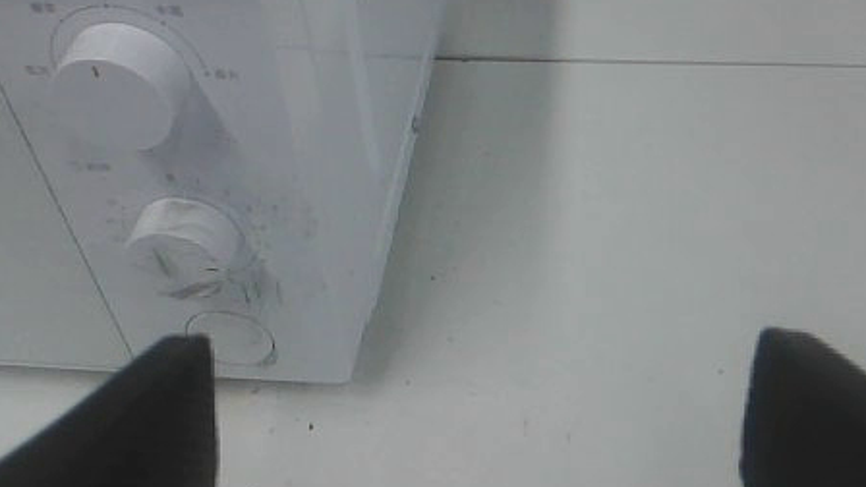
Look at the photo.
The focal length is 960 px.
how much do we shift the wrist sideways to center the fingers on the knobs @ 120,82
Left: 100 mm.
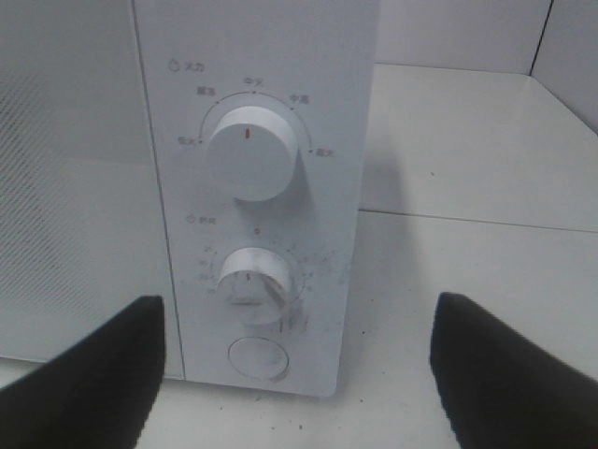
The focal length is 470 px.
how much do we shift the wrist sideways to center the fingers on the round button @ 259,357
Left: 21 mm.
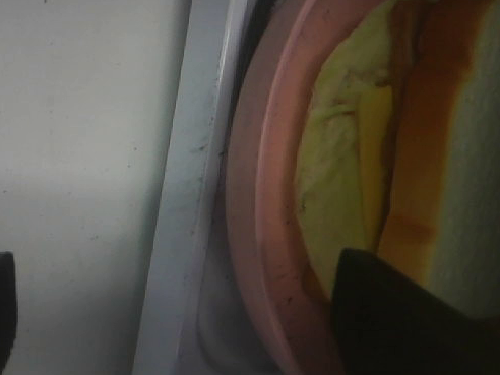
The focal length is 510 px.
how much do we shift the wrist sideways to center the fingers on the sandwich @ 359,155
Right: 73 mm.
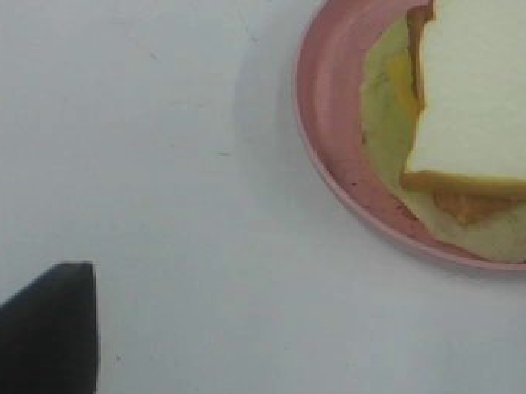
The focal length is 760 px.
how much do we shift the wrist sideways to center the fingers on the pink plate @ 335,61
Right: 15 mm.
